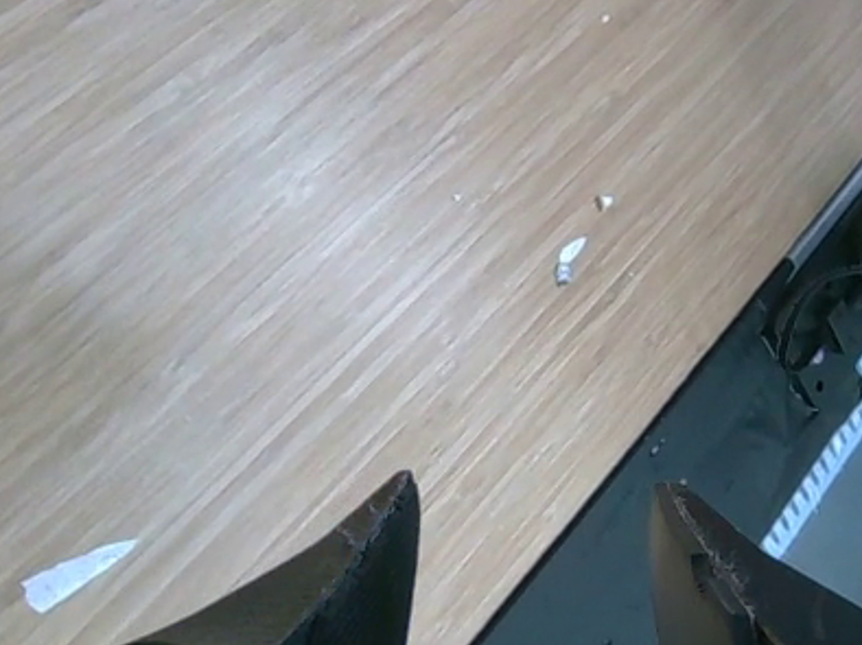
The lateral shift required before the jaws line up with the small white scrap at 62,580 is 157 mm left.
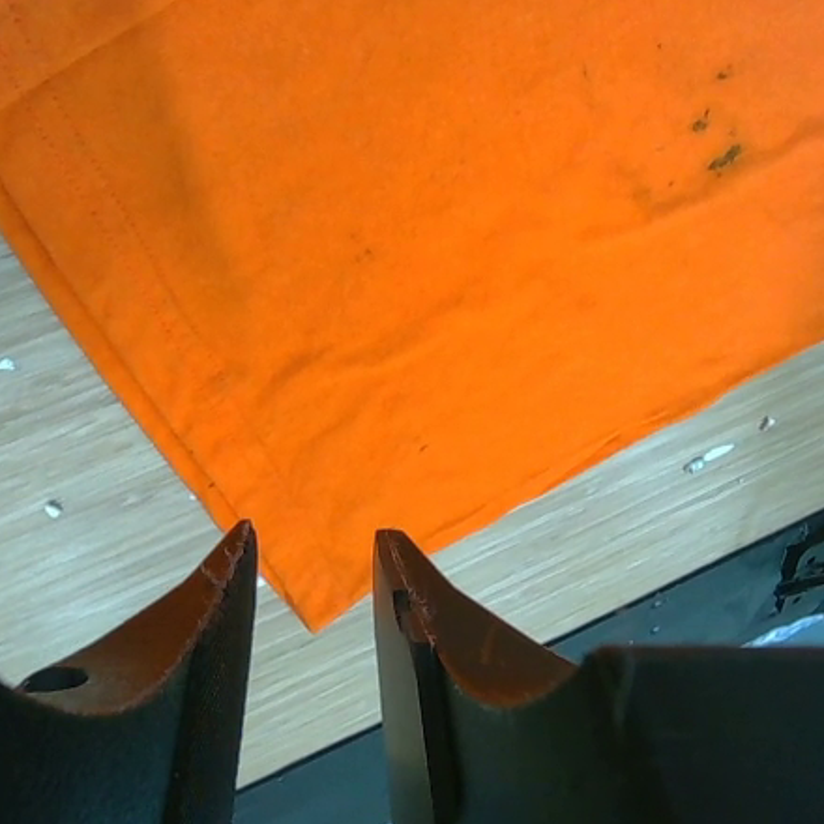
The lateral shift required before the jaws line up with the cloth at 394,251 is 22 mm right.
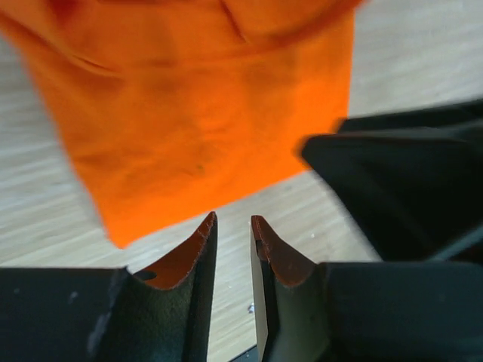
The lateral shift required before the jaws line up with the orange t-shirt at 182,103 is 34 mm left.
